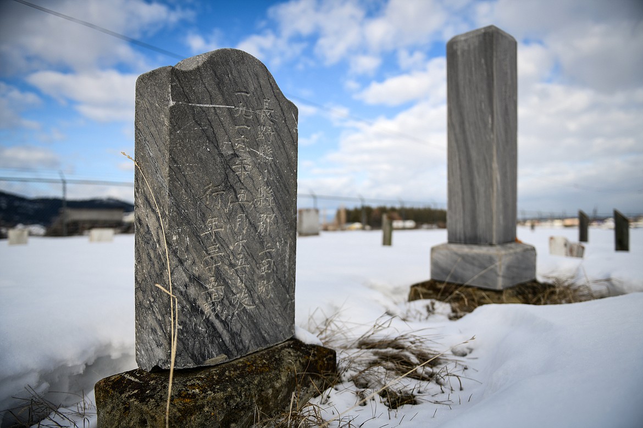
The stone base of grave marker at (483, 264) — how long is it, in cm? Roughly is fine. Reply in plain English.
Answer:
The estimated length of the stone base of grave marker at (483, 264) is 50 cm.
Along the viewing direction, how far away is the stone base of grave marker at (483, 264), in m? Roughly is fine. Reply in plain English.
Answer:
Measured from the camera, the stone base of grave marker at (483, 264) is 1.94 m away.
